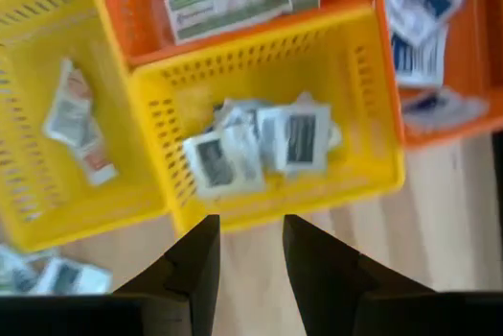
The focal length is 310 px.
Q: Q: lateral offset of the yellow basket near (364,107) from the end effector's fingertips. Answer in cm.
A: It's 8.2 centimetres to the right.
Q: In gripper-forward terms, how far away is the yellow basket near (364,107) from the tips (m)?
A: Close to 0.117 metres.
